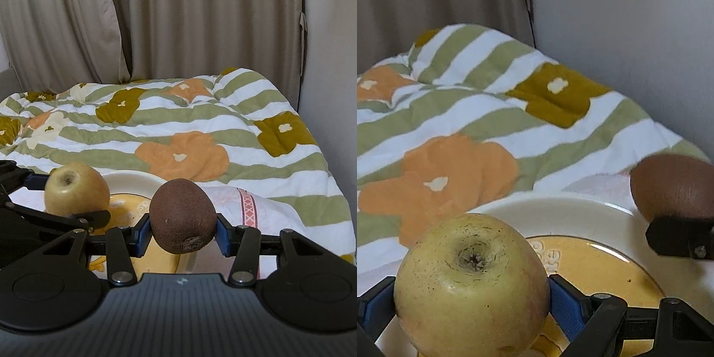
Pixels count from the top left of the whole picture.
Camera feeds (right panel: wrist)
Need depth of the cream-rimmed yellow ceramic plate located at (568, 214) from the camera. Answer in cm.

Its depth is about 22.2 cm.

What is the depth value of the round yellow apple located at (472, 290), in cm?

Depth: 10.6 cm.

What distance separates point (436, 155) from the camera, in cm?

Approximately 58.5 cm.

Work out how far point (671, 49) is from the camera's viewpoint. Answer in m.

Its depth is about 0.734 m.

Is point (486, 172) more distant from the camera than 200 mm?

Yes.

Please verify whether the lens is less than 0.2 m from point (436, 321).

Yes.

